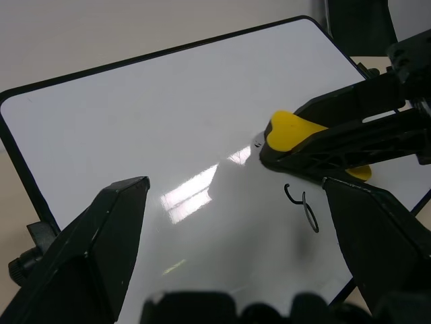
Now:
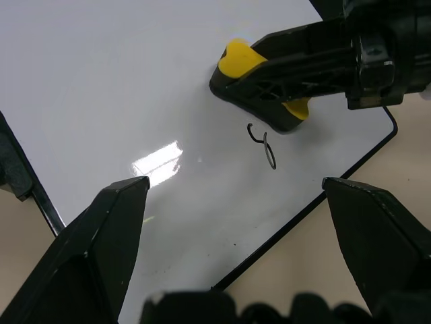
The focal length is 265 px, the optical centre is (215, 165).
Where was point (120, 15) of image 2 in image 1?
[141, 89]
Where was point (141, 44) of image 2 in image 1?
[161, 112]
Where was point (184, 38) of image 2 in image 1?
[199, 101]
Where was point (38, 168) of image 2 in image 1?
hidden
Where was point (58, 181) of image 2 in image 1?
hidden
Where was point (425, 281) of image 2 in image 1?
on the gripper
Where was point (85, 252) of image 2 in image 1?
on the gripper
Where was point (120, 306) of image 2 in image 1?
on the gripper
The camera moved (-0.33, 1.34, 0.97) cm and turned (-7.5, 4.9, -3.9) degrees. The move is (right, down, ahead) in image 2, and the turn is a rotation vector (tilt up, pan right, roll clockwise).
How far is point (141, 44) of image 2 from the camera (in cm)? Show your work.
Same point in image 1: (161, 112)
Lens distortion: small
Corrected for the turn = (161, 112) rotated by (7.5, -4.9, 3.9) degrees = (140, 69)
Shift in y = 69 - 44 = 25 px
Pixels from centre = 69 - 165 = -96 px
Depth = (focal length * move down - pixels from centre * move ahead) / shift = (265 * 1.34 - (-96) * 0.97) / 25 = (355.1 - (-93.12)) / 25 = 448.22 / 25 = 17.9 cm
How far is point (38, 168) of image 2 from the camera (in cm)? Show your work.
Same point in image 1: hidden, so can't triangulate
Depth by eye ~ 12.8 cm
